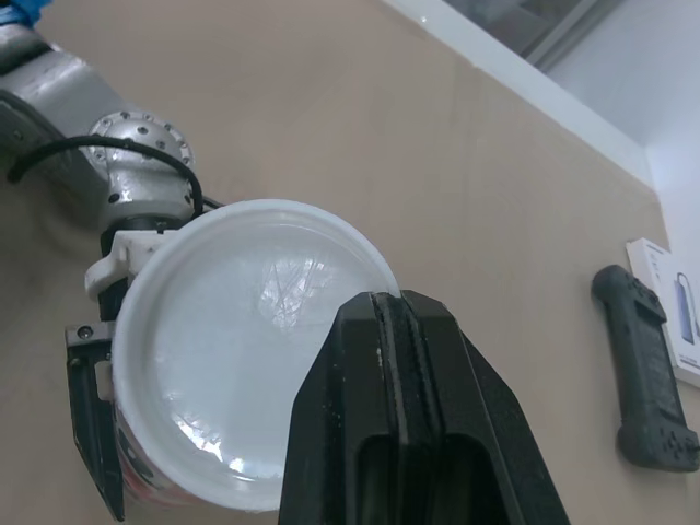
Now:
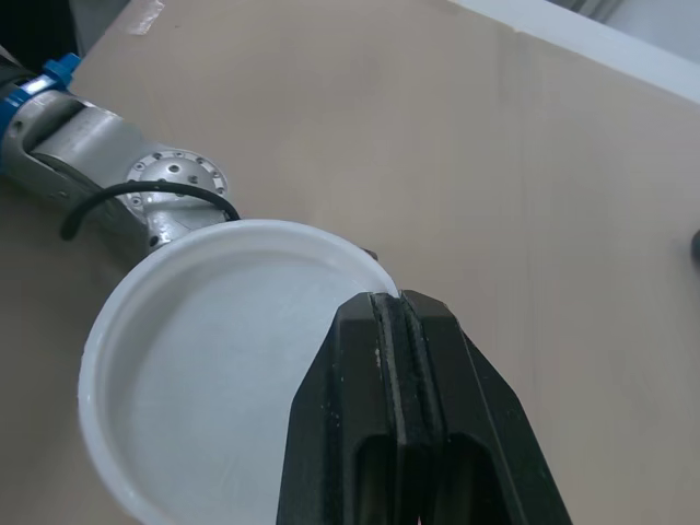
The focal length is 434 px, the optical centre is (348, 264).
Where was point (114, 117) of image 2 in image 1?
[83, 66]
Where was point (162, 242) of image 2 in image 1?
[123, 200]
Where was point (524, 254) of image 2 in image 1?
[454, 266]
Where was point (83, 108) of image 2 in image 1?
[50, 51]
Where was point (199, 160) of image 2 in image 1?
[167, 126]
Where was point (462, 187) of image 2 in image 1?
[408, 197]
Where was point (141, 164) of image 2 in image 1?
[108, 120]
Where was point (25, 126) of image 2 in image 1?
out of view
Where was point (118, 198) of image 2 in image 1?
[81, 150]
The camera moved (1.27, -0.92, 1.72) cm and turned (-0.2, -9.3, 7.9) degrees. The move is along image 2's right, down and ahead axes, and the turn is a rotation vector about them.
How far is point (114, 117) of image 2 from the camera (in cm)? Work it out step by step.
In image 1: (83, 66)
Lens distortion: small
With the camera's turn undone = (83, 66) rotated by (0.2, 9.3, -7.9) degrees = (149, 111)
Parallax in x = 149 − 114 = 35 px
Pixels from centre = 149 − 348 = -199 px
Depth = (focal length × move right − pixels from centre × move ahead) / parallax = (434 × 1.27 − (-199) × 1.72) / 35 = (551.18 − (-342.28)) / 35 = 893.46 / 35 = 25.5 cm
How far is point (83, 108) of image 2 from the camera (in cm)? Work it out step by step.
In image 1: (50, 51)
Lens distortion: small
With the camera's turn undone = (50, 51) rotated by (0.2, 9.3, -7.9) degrees = (120, 104)
Parallax in x = 120 − 83 = 37 px
Pixels from centre = 120 − 348 = -228 px
Depth = (focal length × move right − pixels from centre × move ahead) / parallax = (434 × 1.27 − (-228) × 1.72) / 37 = (551.18 − (-392.16)) / 37 = 943.34 / 37 = 25.5 cm
